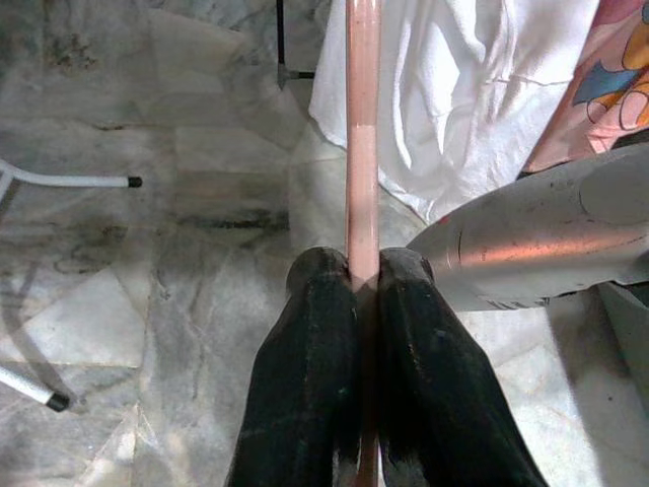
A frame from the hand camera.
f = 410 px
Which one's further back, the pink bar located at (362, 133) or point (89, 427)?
point (89, 427)
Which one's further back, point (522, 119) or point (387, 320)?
point (522, 119)
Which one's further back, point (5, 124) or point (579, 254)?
point (5, 124)
